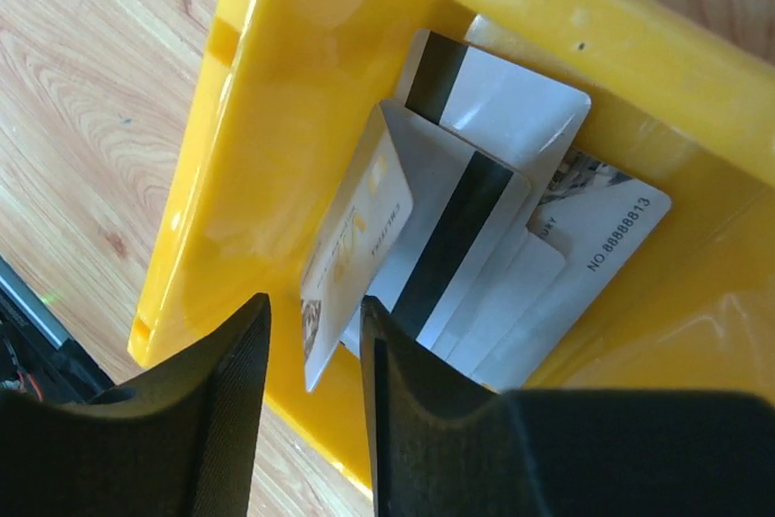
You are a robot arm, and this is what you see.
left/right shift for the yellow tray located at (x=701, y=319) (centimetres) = right by 11
